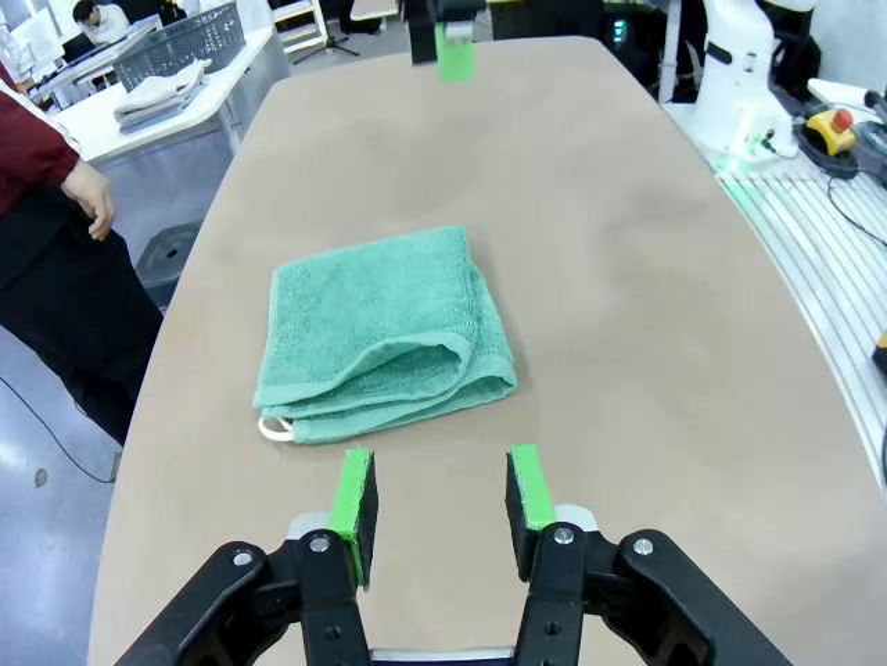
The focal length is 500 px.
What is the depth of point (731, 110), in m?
0.665
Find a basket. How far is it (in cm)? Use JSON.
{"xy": [211, 35], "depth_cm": 88.9}
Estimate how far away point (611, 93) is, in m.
0.625
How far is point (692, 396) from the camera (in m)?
0.333
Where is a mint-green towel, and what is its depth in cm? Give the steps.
Pixel: (385, 336)
Opposite edges: (262, 364), (493, 306)
Size in pixels = √((493 - 262)² + (364 - 306)²) = 238 px
Physical size ≈ 18.9 cm
Depth = focal length × physical size / size in pixels = 500 × 18.9 / 238 = 39.7 cm
